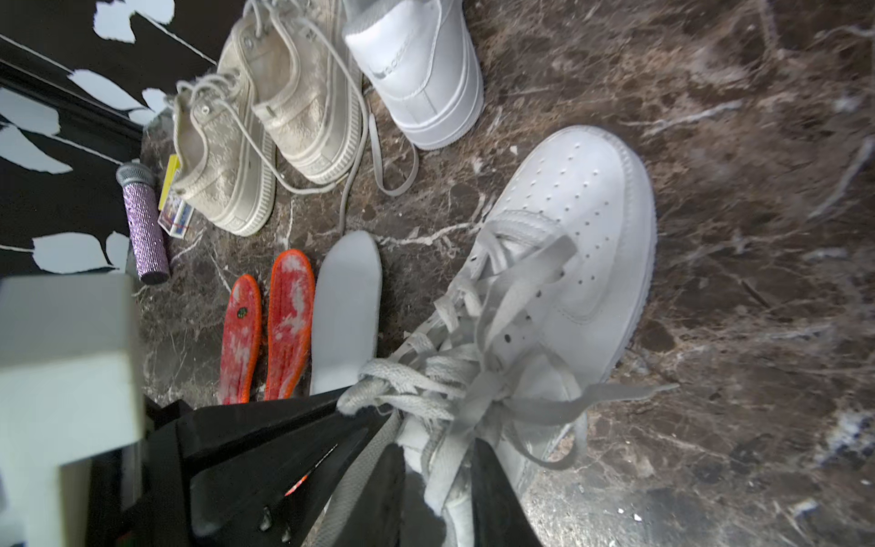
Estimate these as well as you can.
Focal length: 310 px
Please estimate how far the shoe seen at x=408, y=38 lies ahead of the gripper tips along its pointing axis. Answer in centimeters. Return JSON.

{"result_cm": 15.7}

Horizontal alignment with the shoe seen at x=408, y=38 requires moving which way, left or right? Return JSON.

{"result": "left"}

